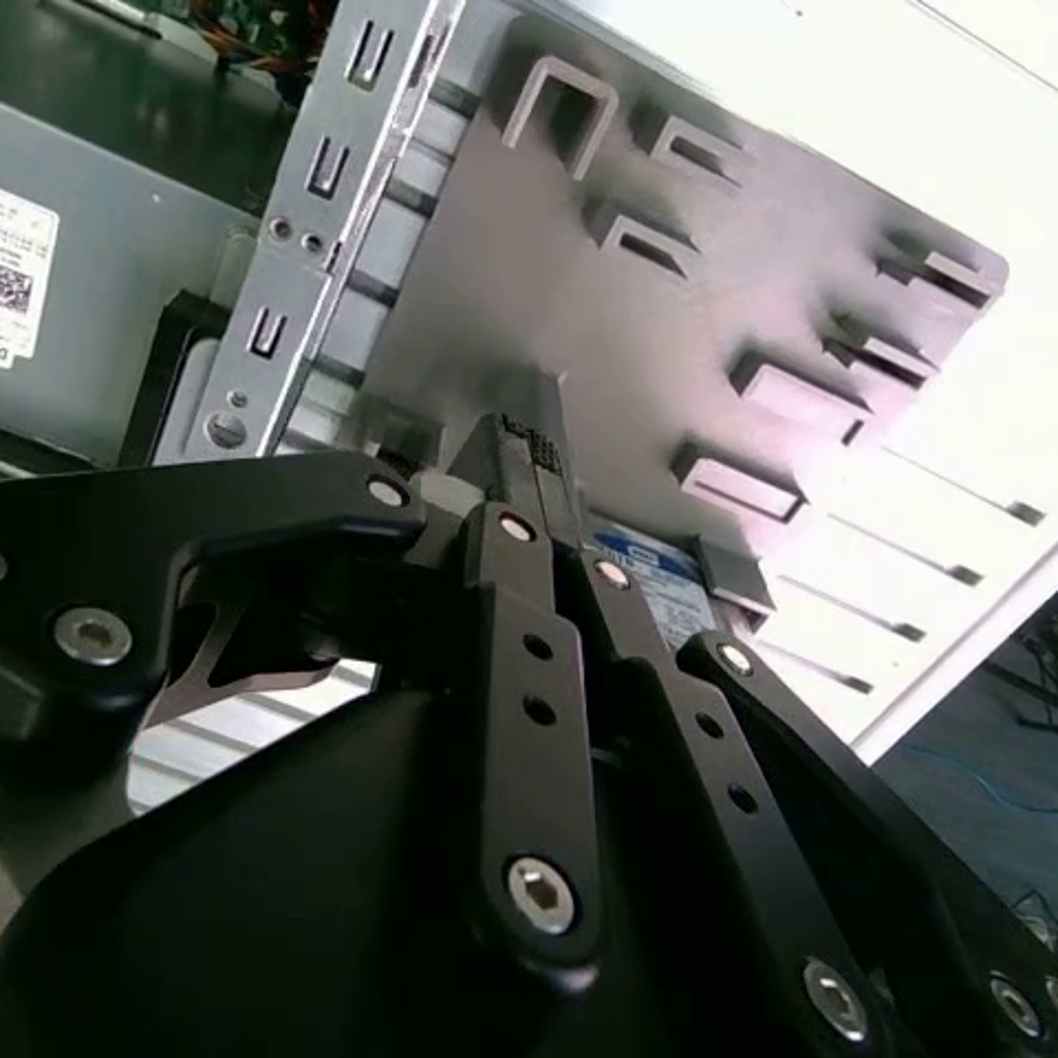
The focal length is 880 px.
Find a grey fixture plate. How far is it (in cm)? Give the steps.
Location: (785, 263)
Endpoints: (439, 205), (880, 434)
Size in the image = √((880 - 439)² + (434 - 205)²) = 497 px
True size ≈ 21.0 cm
Depth = focal length × true size / size in the image = 880 × 21.0 / 497 = 37.2 cm
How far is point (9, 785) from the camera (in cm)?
7.2
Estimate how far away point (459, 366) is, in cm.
36.8
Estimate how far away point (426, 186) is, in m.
0.336
